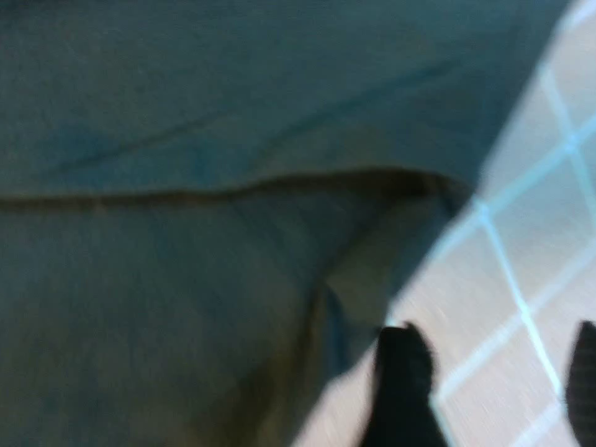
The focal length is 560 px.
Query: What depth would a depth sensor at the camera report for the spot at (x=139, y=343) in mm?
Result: 134 millimetres
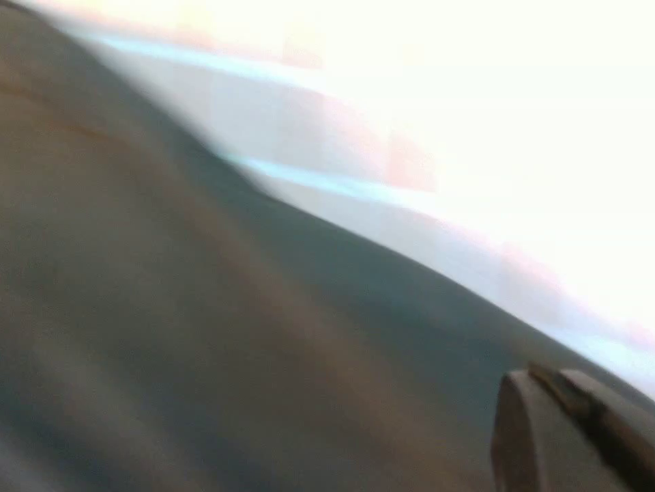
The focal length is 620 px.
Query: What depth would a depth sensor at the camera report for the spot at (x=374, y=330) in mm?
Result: 241 millimetres
